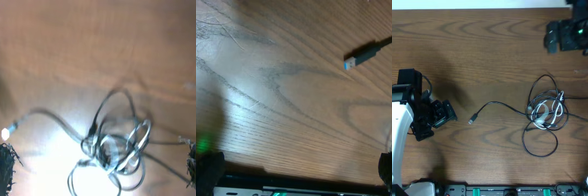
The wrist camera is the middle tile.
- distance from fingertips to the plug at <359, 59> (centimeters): 15
